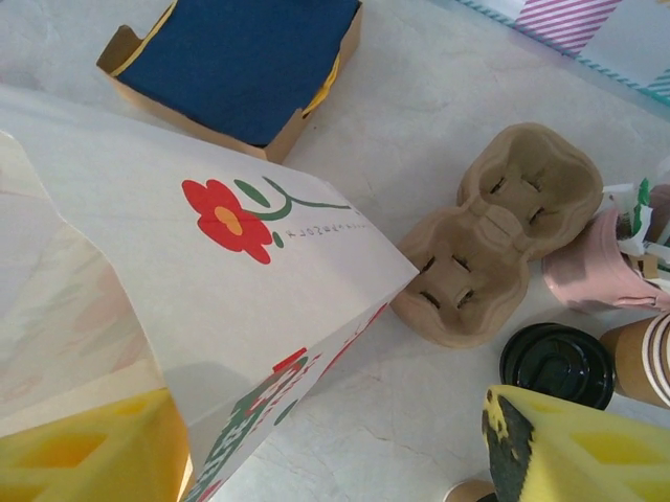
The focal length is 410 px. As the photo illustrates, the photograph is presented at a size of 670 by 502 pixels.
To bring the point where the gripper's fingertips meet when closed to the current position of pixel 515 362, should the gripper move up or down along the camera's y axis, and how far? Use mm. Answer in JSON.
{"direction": "down", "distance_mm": 62}

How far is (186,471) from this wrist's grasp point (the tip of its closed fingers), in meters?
0.037

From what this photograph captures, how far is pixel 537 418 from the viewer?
0.236ft

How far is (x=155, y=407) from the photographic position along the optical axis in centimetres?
7.9

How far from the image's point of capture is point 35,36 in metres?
0.498

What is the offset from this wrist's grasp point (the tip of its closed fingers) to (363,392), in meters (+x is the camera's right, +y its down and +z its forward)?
(0.031, 0.100, 0.303)

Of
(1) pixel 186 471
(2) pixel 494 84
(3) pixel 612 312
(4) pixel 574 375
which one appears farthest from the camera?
(2) pixel 494 84

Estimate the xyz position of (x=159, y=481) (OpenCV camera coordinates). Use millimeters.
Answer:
(-33, 44, 78)

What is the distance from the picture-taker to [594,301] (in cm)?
37.5

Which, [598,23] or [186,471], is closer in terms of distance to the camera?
[186,471]

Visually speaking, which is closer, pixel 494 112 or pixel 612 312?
pixel 612 312

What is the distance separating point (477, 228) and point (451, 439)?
0.200 meters

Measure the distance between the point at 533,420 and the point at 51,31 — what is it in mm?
644

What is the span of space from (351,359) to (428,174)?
0.709 feet

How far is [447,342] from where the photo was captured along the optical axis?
1.091ft

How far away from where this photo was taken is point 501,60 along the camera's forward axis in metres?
0.491

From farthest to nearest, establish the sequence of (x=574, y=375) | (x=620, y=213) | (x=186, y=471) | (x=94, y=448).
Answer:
(x=574, y=375) > (x=620, y=213) > (x=186, y=471) > (x=94, y=448)

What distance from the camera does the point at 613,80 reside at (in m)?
0.499

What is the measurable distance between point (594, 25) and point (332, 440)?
21.15 inches

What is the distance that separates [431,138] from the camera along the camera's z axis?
0.464 metres

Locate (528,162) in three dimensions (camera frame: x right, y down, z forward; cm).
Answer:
(18.7, -8.5, 38.6)

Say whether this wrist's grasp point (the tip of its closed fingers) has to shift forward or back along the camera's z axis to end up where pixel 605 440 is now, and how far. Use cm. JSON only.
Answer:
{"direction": "back", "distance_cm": 2.3}

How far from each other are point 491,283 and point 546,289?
0.104 metres

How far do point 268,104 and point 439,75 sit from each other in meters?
0.209

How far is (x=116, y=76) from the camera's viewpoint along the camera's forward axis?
1.437 feet

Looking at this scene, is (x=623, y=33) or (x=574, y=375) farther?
(x=623, y=33)

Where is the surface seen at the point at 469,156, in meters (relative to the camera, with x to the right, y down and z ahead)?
(0.156, -0.108, 0.458)
